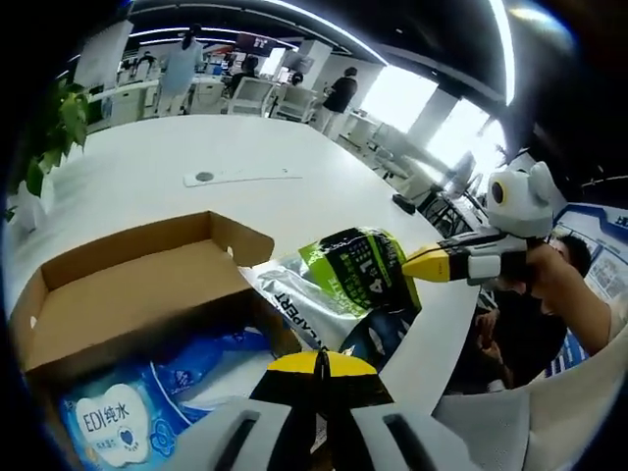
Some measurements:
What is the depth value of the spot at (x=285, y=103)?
Around 241.5 cm.

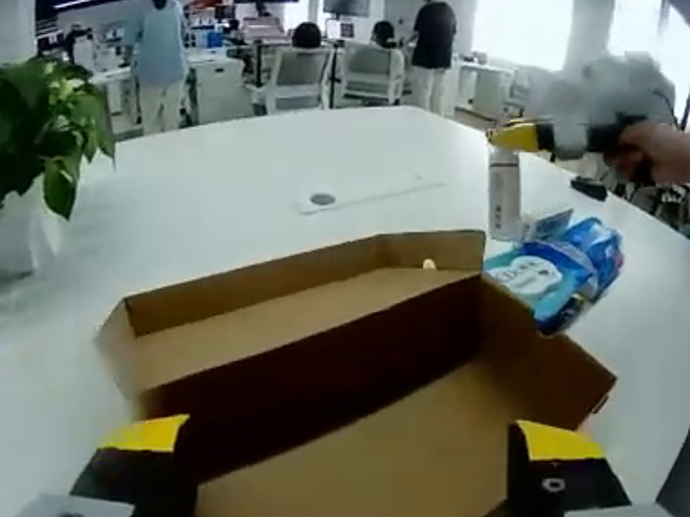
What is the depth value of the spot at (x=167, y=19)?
Around 198.9 cm.

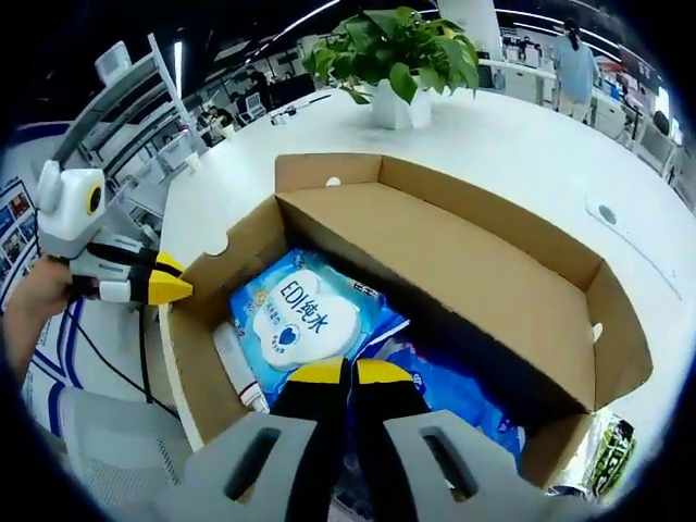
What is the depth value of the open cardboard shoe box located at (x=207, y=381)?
Around 13.4 cm.

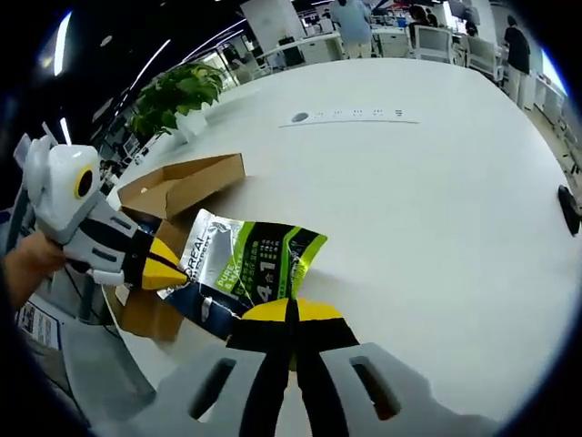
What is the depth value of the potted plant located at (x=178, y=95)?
Around 44.4 cm.

